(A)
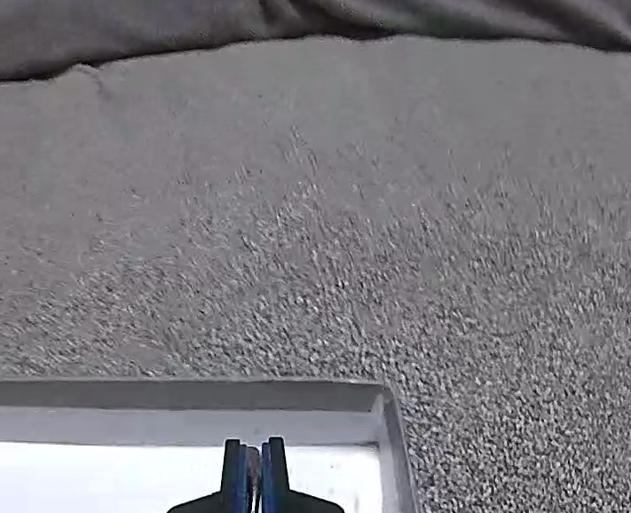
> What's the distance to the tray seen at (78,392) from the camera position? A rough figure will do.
17cm.
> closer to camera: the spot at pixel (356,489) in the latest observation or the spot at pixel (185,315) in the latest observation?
The spot at pixel (356,489) in the latest observation.
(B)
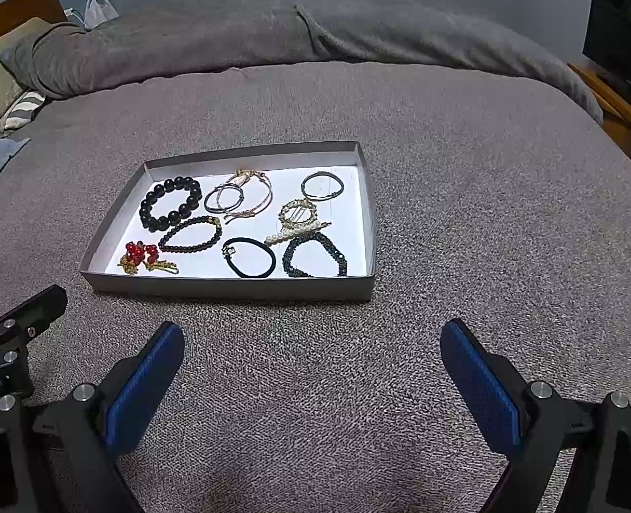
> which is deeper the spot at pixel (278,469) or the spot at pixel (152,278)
The spot at pixel (152,278).
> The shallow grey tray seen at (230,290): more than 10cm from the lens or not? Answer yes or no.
Yes.
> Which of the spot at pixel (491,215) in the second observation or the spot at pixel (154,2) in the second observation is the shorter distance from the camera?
The spot at pixel (491,215) in the second observation.
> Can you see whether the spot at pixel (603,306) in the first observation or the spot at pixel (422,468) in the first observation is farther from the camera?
The spot at pixel (603,306) in the first observation.
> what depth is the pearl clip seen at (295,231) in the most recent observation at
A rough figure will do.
32cm.
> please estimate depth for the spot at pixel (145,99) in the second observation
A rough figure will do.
59cm.
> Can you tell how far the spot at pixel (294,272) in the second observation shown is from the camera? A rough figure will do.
29cm.
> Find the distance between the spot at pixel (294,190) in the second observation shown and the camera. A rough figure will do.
36cm.
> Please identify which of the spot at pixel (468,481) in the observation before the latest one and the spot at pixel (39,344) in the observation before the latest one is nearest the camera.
The spot at pixel (468,481) in the observation before the latest one.
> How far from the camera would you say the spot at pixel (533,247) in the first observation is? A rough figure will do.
26cm.
